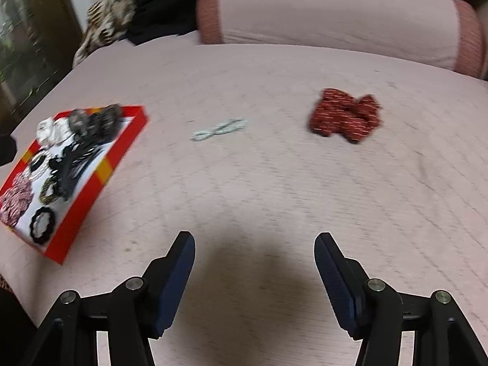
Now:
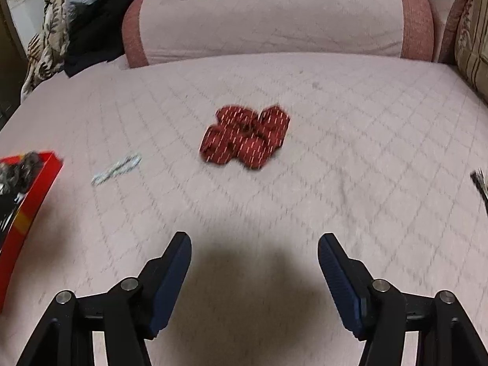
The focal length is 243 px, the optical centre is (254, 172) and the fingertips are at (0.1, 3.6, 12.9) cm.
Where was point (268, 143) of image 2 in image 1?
[370, 123]
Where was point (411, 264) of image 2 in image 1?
[470, 228]
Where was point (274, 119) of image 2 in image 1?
[370, 106]
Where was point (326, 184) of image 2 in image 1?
[409, 162]
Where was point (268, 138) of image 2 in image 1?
[370, 119]
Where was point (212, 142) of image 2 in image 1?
[321, 115]
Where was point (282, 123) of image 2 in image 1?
[375, 109]
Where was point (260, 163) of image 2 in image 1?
[359, 138]
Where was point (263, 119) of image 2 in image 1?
[361, 104]
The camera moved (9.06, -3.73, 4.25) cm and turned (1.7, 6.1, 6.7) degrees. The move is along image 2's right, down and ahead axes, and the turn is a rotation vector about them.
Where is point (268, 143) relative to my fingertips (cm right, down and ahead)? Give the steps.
Same point in image 1: (370, 123)
Lens distortion: too large to triangulate
Depth by eye ≈ 24.0 cm
Right of the camera = (x - centre x) · depth / focal length = (268 - 254) · 24.0 / 243 = 1.4 cm
Down from the camera = (y - centre y) · depth / focal length = (143 - 172) · 24.0 / 243 = -2.9 cm
Offset = (right, down, depth) - fingertips = (1.4, -2.9, 24.0) - (0.1, 3.6, 12.9) = (1.3, -6.5, 11.1) cm
Would closing now pinch that exact spot? no
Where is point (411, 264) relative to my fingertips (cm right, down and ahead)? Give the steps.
Same point in image 1: (470, 228)
Lens distortion: too large to triangulate
Depth by eye ≈ 16.1 cm
Right of the camera ≈ 13.1 cm
Down from the camera ≈ 7.6 cm
Offset = (right, down, depth) - fingertips = (13.1, 7.6, 16.1) - (0.1, 3.6, 12.9) = (13.0, 4.0, 3.2) cm
Would closing now pinch that exact spot? no
